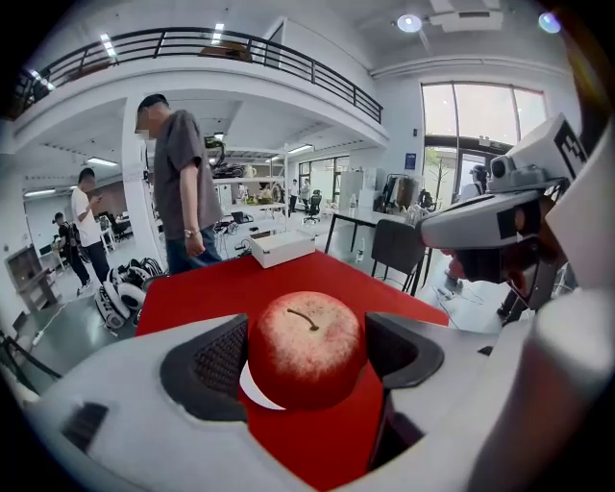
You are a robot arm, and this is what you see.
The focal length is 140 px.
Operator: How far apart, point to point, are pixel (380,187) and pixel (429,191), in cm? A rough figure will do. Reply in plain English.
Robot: Pixel (380,187) and pixel (429,191) are 143cm apart.
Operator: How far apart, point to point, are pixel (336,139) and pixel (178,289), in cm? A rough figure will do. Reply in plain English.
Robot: Pixel (336,139) and pixel (178,289) are 522cm apart.
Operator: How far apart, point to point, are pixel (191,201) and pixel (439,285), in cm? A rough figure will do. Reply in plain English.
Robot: Pixel (191,201) and pixel (439,285) are 256cm apart.
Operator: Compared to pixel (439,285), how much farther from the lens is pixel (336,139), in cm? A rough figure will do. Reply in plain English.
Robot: The extra depth of pixel (336,139) over pixel (439,285) is 254cm.
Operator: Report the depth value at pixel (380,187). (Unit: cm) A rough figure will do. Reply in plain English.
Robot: Along the camera's viewing axis, pixel (380,187) is 404cm out.
